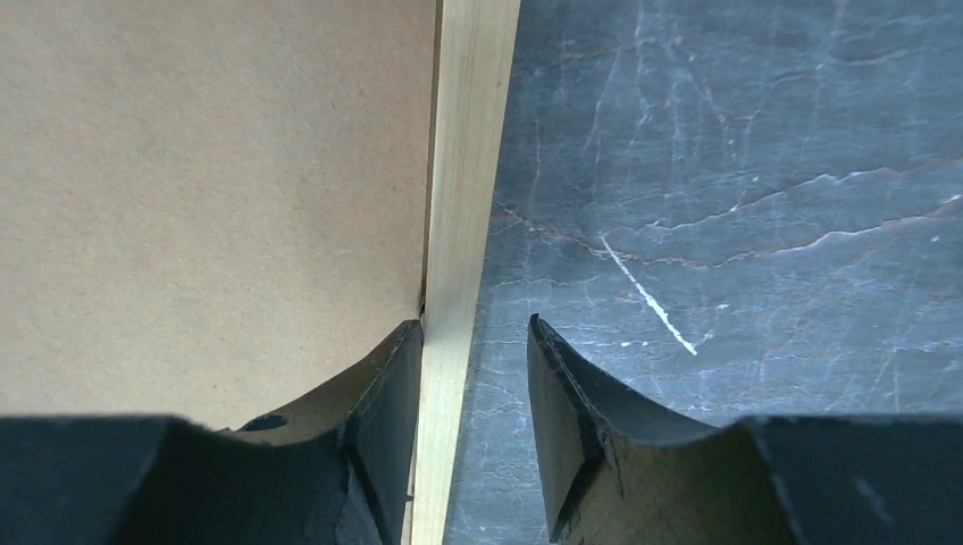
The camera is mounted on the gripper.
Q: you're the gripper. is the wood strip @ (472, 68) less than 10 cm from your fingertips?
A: Yes.
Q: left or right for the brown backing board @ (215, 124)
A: Left.
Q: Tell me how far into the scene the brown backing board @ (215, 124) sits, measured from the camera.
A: Approx. 12.1 cm.
